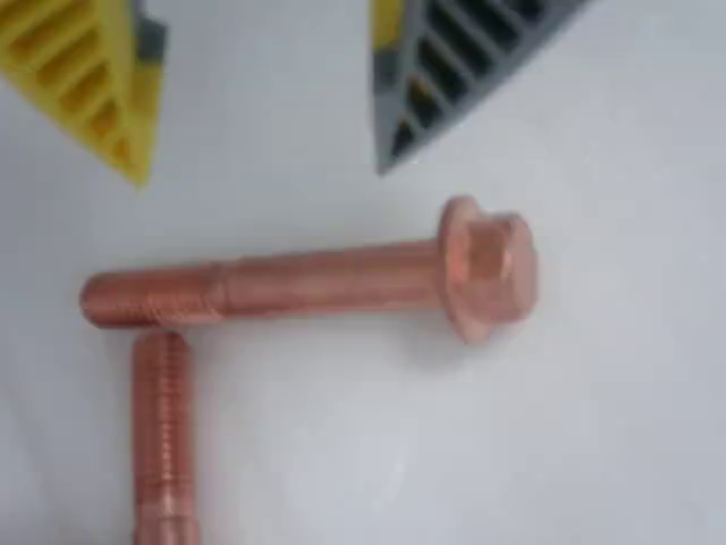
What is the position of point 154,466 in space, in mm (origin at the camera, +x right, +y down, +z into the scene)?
(-63, 64, 166)

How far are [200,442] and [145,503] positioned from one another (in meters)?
0.02

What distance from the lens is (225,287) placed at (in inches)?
6.05

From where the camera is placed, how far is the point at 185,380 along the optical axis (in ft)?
0.55

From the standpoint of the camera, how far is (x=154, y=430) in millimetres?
165

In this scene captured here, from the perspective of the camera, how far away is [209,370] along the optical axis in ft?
0.57

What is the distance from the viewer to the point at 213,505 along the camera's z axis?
179mm

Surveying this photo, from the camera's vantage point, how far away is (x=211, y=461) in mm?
177

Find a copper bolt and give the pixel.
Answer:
(307, 278)

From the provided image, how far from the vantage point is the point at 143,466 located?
0.17 meters

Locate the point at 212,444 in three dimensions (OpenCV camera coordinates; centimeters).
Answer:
(-4.7, 6.1, 17.7)

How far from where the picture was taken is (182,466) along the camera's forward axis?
169 mm
